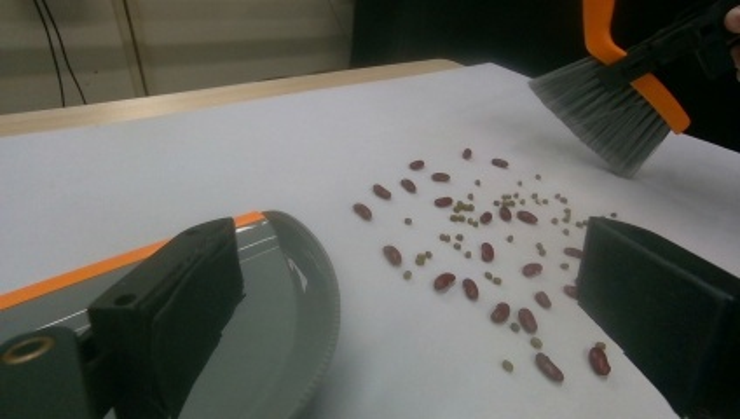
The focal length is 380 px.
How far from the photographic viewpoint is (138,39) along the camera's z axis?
3.984 ft

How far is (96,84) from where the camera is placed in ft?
3.876

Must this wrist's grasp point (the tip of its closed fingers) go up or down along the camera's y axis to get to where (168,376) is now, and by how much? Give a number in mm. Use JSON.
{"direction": "down", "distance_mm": 20}

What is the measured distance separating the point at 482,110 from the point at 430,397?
1.268 feet

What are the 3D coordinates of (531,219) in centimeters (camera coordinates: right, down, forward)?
(12.5, 0.7, 29.3)

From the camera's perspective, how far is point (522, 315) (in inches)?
8.55

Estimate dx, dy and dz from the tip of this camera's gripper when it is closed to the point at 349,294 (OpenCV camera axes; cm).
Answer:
(-2.1, 4.1, 10.3)

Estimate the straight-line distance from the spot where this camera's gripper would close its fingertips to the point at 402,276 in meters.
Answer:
0.124

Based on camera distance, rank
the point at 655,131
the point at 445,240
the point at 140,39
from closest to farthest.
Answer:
the point at 445,240, the point at 655,131, the point at 140,39

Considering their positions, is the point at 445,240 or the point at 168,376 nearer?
the point at 168,376

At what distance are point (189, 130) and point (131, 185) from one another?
0.093 m

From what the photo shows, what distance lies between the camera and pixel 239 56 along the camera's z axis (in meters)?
1.449

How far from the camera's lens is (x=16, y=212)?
235 mm

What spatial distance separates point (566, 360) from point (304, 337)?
5.41 inches

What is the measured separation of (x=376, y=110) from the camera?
43.3 cm

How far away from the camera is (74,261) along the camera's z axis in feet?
0.690

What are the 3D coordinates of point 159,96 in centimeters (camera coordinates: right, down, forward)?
(-24.4, -13.1, 43.6)

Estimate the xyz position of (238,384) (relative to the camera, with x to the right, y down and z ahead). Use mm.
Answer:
(-59, 78, 168)

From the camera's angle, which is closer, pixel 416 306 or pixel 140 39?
pixel 416 306

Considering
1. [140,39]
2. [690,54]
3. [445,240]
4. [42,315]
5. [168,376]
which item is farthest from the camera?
[140,39]

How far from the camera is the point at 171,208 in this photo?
256 millimetres

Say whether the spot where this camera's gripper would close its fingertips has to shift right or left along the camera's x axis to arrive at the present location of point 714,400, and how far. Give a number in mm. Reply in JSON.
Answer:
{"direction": "right", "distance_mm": 47}

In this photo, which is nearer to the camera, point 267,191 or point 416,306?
point 416,306

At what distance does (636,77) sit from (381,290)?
29.4 cm

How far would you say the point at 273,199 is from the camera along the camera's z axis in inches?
10.95

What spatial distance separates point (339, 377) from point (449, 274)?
0.094 metres

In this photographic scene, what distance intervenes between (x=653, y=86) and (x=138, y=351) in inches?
16.14
